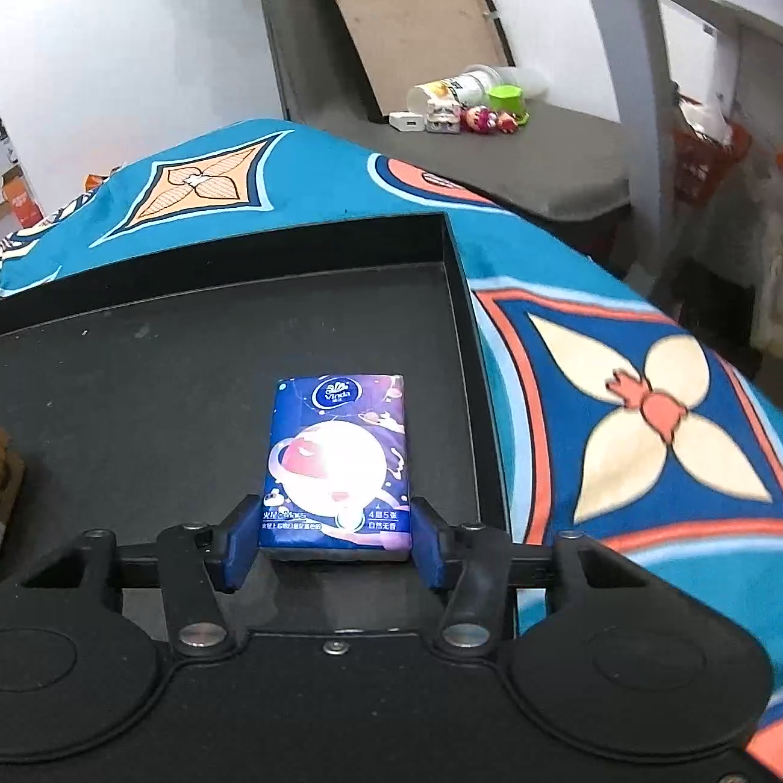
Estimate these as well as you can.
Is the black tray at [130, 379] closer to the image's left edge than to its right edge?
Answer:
Yes.
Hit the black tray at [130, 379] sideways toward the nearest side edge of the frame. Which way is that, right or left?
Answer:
Left.
